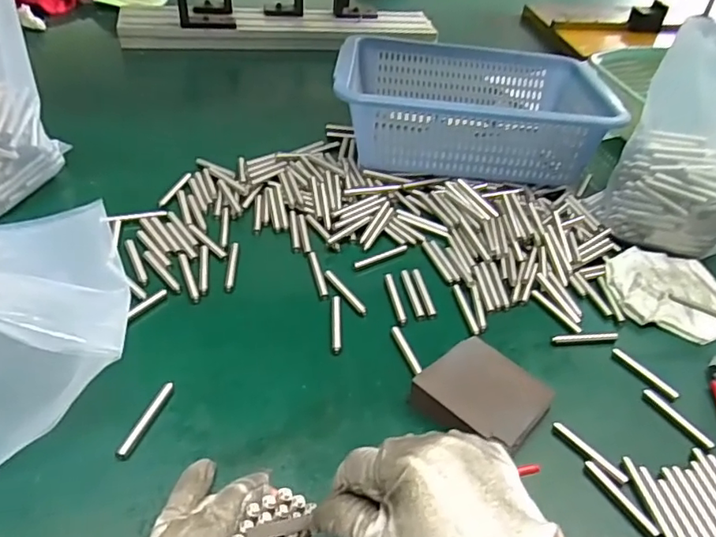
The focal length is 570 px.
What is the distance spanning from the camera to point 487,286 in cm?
50.9

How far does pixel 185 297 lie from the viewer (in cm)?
48.6

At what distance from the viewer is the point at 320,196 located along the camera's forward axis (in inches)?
23.24

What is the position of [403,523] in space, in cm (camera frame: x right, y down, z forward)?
(2.1, 11.5, 25.4)

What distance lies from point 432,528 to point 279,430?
0.559 feet

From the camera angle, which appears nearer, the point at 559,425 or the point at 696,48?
the point at 559,425

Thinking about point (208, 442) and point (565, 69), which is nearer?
point (208, 442)

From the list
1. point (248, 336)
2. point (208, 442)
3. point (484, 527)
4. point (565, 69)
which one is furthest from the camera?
point (565, 69)

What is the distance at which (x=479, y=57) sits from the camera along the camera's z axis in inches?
29.18

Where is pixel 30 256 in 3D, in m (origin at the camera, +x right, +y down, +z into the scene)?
(-0.281, -0.011, 0.509)

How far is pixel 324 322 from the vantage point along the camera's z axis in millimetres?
469

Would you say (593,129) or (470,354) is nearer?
(470,354)

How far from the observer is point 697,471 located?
1.242ft

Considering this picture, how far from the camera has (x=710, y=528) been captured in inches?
13.66

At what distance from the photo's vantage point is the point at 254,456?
14.90 inches

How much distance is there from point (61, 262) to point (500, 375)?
37.9 centimetres

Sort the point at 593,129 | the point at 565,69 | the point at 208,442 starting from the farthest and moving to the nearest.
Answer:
1. the point at 565,69
2. the point at 593,129
3. the point at 208,442

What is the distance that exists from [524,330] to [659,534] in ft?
0.597

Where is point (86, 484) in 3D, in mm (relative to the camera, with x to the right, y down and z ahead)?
(-165, 132, 359)

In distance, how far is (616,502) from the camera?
0.361 meters

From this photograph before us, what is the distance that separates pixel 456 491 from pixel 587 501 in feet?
0.543

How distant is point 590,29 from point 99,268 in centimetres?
100.0

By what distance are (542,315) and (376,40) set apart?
1.413 ft
